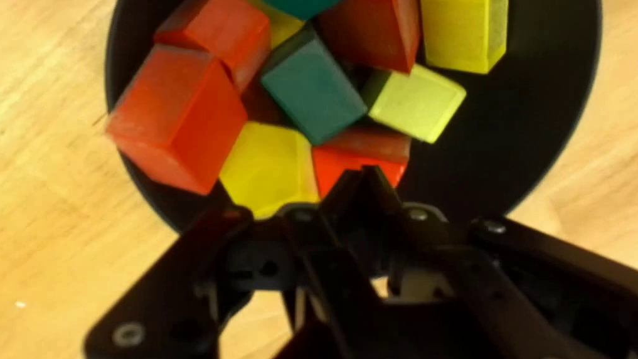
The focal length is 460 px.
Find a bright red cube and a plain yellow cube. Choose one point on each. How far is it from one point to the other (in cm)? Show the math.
Bright red cube: pixel (357, 156), depth ≈ 19.5 cm
Plain yellow cube: pixel (463, 20), depth ≈ 17.7 cm
Offset across the image ≈ 6.5 cm
Depth offset = 19.5 - 17.7 = 1.8 cm
Straight-line distance = √(offset across the image² + depth offset²) = √(6.5² + 1.8²) = 6.7 cm
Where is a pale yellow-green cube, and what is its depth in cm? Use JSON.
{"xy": [418, 102], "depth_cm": 19.6}
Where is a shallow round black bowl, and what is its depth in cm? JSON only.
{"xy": [536, 74], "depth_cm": 18.2}
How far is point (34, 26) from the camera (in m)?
0.201
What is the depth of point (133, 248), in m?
0.269
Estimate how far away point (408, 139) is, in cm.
20.6
